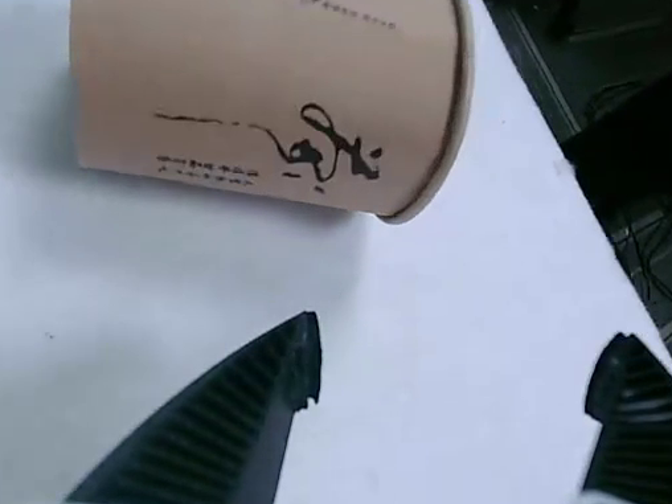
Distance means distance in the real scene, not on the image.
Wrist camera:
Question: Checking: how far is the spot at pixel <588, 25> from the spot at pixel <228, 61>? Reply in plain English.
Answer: Straight-line distance, the spot at pixel <588, 25> to the spot at pixel <228, 61>: 1705 millimeters.

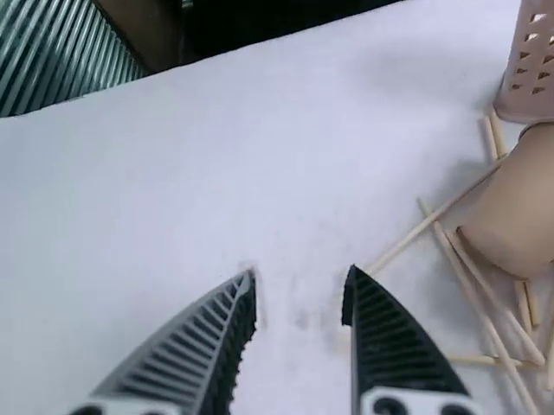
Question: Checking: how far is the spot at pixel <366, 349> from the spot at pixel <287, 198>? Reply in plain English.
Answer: Straight-line distance, the spot at pixel <366, 349> to the spot at pixel <287, 198>: 213 millimeters.

